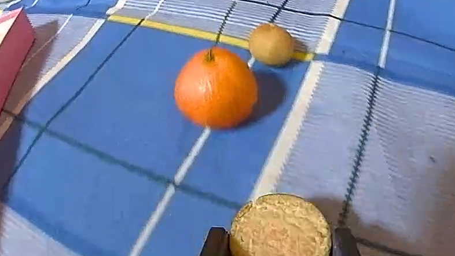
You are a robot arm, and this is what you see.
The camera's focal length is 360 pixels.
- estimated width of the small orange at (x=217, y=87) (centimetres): 4.0
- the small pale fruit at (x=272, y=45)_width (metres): 0.027
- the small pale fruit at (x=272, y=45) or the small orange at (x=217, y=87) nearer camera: small orange
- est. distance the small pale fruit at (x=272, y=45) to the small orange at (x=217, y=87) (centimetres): 5.3
